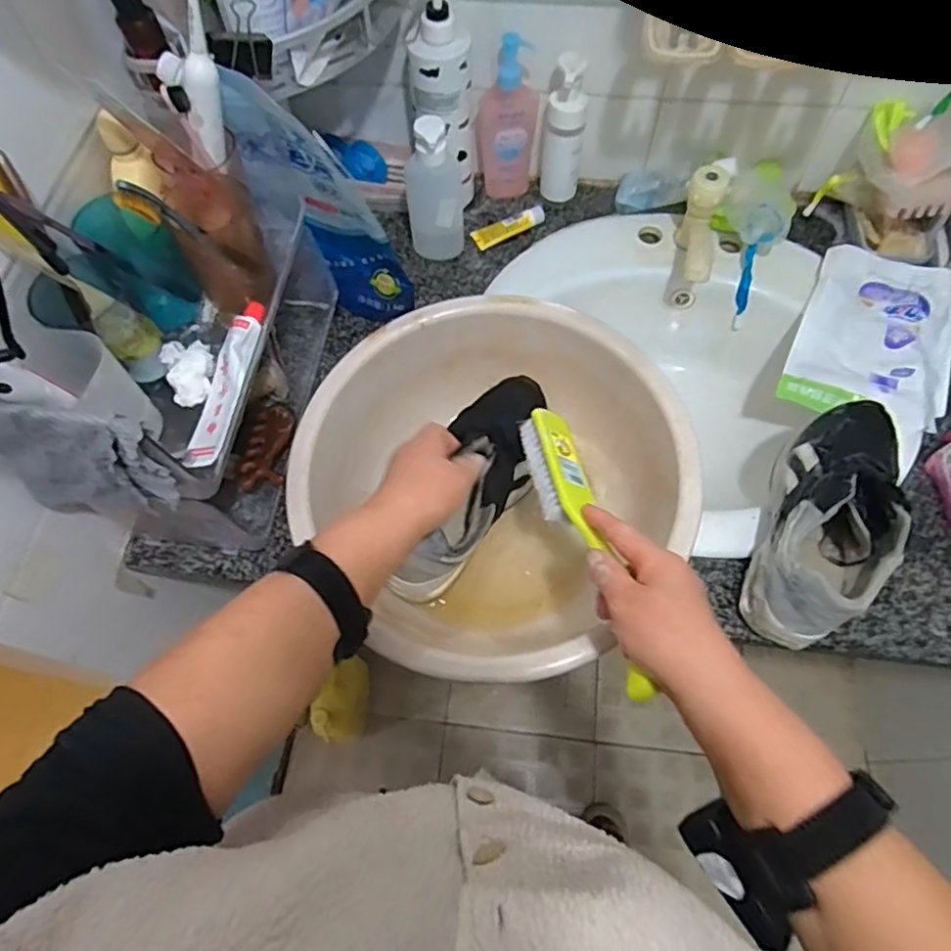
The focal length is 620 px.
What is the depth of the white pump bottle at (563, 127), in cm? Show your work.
Endpoints: (573, 53), (554, 203)
Physical span ≈ 18.1 cm
Span in pixels = √((573 - 554)² + (203 - 53)²) = 151 px
Depth = focal length × physical span / span in pixels = 620 × 18.1 / 151 = 74.3 cm
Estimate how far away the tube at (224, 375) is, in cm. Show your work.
Endpoints: (253, 301), (195, 468)
Physical span ≈ 14.8 cm
Span in pixels = √((253 - 195)² + (468 - 301)²) = 177 px
Depth = focal length × physical span / span in pixels = 620 × 14.8 / 177 = 51.8 cm
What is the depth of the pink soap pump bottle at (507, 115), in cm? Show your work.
Endpoints: (518, 34), (495, 200)
Physical span ≈ 20.2 cm
Span in pixels = √((518 - 495)² + (200 - 34)²) = 168 px
Depth = focal length × physical span / span in pixels = 620 × 20.2 / 168 = 74.5 cm
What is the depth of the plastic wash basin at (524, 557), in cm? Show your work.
Endpoints: (286, 488), (700, 488)
Physical span ≈ 37.0 cm
Span in pixels = 700 - 286 = 414 px
Depth = focal length × physical span / span in pixels = 620 × 37.0 / 414 = 55.4 cm
